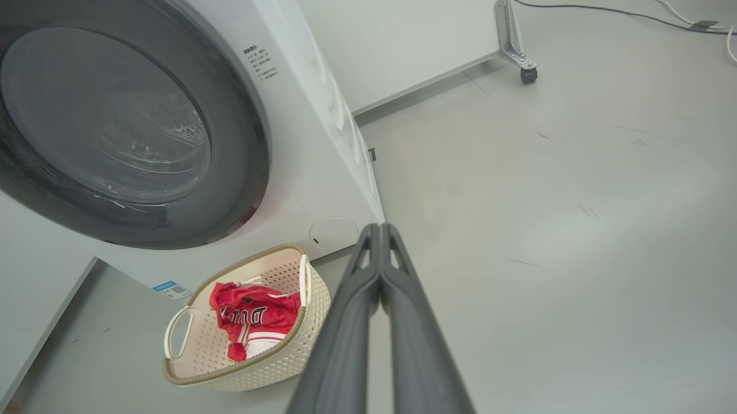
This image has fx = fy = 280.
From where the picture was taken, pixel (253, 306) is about 0.444 m away.
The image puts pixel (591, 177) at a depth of 0.481 m.
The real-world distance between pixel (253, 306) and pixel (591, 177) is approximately 0.605 m.
